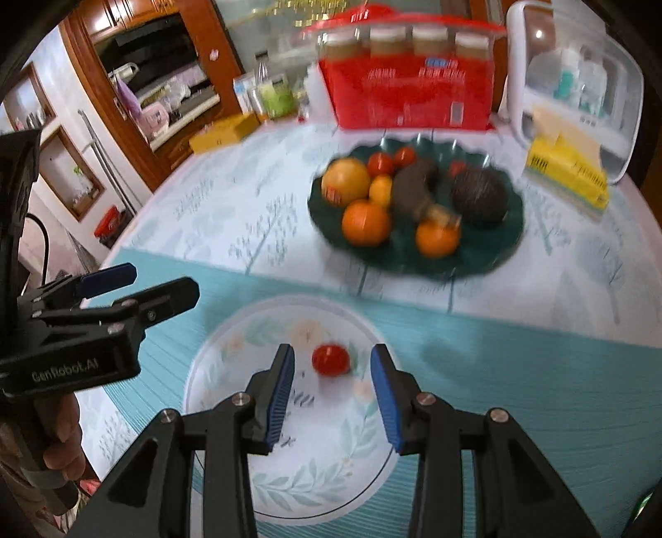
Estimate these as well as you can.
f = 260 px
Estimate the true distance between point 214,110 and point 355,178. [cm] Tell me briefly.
Best guess: 168.6 centimeters.
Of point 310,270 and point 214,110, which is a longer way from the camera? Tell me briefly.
It's point 214,110.
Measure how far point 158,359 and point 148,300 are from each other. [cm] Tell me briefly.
Just about 17.8 centimeters.
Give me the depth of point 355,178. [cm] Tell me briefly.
24.4 centimeters, roughly.
